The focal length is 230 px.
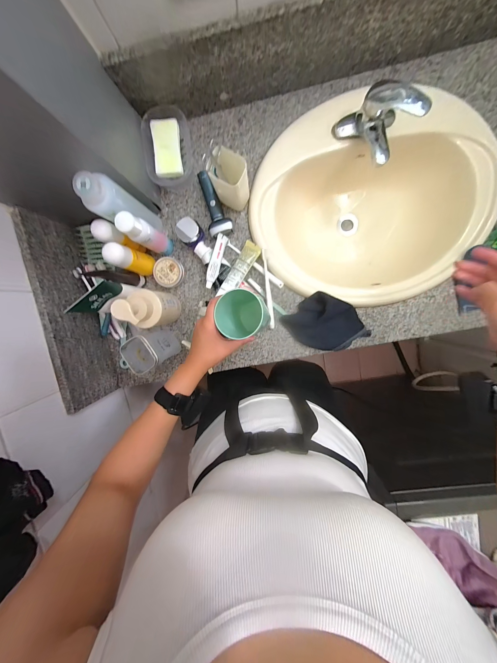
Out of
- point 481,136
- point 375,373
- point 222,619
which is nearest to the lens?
point 222,619

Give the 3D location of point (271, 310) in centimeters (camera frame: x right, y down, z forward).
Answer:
(5.5, -5.1, 55.0)

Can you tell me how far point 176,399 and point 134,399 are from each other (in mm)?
369

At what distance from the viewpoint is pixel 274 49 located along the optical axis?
1.365ft

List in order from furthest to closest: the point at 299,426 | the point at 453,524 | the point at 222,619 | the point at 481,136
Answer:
the point at 453,524 > the point at 481,136 > the point at 299,426 > the point at 222,619

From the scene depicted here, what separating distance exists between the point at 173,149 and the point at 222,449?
60.7 centimetres

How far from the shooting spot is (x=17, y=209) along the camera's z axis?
439 millimetres

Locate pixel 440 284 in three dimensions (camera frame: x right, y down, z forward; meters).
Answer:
(0.440, -0.107, 0.529)

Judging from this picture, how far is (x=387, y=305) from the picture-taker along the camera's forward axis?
542 mm

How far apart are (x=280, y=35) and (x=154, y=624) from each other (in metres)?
0.76

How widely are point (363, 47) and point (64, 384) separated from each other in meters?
0.87

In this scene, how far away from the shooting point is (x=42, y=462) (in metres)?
0.41

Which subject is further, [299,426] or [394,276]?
[394,276]

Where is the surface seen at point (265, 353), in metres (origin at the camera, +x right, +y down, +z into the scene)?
(0.043, 0.055, 0.575)

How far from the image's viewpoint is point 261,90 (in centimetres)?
49.0

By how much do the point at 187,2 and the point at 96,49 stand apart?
162 mm

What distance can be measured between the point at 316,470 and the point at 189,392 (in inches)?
9.04

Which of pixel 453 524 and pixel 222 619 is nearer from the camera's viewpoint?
pixel 222 619

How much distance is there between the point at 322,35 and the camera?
407 mm

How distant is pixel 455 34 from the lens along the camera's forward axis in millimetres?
446

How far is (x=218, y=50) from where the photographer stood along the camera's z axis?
400mm

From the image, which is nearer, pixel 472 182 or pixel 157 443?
pixel 157 443

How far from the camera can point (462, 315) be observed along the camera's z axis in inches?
20.76
